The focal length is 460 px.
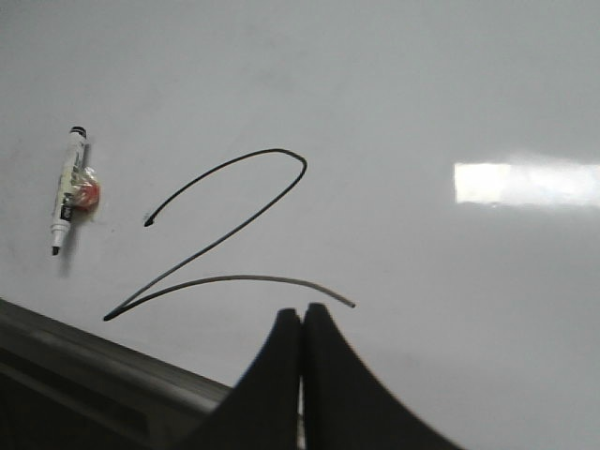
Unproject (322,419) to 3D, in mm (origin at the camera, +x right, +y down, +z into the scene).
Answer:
(3, 31, 70)

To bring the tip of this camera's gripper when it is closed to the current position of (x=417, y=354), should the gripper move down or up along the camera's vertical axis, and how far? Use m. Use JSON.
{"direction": "down", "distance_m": 0.046}

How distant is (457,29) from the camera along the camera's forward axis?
343 mm

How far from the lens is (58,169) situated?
45.6 cm

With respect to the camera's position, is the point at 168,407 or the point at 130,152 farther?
the point at 130,152

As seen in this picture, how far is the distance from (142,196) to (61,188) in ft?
0.244

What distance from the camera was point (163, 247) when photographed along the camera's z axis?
1.187 ft

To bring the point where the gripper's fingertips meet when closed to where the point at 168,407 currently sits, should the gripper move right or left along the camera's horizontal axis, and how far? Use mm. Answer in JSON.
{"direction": "left", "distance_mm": 100}

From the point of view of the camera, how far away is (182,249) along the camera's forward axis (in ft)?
1.160

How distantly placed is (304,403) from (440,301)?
0.183 m

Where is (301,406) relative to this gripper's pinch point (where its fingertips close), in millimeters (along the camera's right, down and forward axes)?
(-1, 28, 28)

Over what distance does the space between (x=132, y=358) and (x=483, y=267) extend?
23.9 centimetres

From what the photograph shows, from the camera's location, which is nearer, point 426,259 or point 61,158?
point 426,259

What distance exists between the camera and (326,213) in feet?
1.045

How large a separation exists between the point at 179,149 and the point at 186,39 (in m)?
0.134

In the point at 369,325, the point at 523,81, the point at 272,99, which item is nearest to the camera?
the point at 369,325

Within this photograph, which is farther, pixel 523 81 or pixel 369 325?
pixel 523 81

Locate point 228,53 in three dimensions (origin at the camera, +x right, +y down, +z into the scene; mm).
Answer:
(-71, -151, 431)

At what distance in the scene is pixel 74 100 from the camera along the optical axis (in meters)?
0.497

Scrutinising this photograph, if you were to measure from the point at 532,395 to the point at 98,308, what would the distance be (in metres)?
0.301

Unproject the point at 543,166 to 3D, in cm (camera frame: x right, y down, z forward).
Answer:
(14.3, -2.9, 27.6)

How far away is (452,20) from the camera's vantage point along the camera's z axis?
0.348 m

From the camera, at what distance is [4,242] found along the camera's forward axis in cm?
43.9

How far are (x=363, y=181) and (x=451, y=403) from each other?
14.8 centimetres

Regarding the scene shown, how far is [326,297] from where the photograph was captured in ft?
0.959

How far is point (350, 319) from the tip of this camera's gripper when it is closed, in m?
0.169

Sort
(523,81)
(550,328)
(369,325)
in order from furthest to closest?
(523,81) > (369,325) > (550,328)
